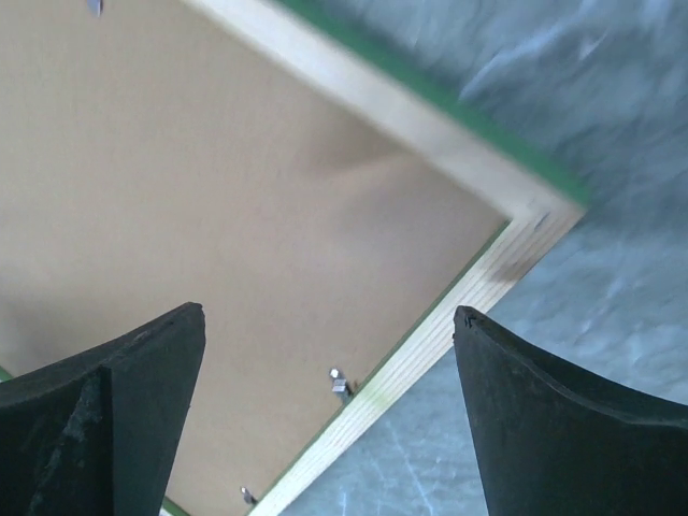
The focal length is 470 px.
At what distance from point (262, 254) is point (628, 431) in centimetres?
17.8

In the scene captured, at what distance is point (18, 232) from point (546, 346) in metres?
0.322

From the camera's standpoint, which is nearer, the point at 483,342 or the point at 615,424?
the point at 615,424

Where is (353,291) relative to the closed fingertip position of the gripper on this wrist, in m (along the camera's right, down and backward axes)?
(0.009, -0.003, -0.059)

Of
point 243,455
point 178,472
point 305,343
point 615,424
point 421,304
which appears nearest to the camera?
point 615,424

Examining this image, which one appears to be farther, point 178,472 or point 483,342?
point 178,472

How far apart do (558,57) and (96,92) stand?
192 mm

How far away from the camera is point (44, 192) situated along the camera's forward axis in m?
0.269

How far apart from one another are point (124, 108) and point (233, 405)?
18.4 cm

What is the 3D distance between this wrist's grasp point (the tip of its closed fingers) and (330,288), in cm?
6.3

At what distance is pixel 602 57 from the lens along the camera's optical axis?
0.132 m

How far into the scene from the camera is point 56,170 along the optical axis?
25.3cm

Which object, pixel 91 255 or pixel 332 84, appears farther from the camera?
pixel 91 255

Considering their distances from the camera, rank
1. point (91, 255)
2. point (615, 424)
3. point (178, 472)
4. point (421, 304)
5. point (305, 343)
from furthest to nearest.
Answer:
1. point (178, 472)
2. point (91, 255)
3. point (305, 343)
4. point (421, 304)
5. point (615, 424)

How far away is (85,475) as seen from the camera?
0.082 metres

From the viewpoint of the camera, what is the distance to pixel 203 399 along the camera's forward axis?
0.307 m

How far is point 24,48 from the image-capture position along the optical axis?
0.219 m

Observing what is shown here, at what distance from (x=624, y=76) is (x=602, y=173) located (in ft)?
0.096

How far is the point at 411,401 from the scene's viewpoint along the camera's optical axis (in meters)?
0.237

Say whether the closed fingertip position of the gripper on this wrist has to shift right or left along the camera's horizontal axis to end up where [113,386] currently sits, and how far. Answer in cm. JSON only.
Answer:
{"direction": "left", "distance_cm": 4.0}

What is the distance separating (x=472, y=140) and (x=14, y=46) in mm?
222

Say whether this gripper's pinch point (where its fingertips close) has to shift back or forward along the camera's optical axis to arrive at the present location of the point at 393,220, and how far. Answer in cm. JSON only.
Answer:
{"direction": "forward", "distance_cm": 3.3}

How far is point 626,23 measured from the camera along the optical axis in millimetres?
126

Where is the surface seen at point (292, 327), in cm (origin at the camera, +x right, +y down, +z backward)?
(-2.6, 3.5, -23.5)

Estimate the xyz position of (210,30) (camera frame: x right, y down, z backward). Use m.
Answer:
(-0.049, -0.084, -0.171)

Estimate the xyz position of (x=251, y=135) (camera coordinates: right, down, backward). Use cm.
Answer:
(-3.7, -4.9, -18.7)

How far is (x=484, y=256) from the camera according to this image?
0.549 feet
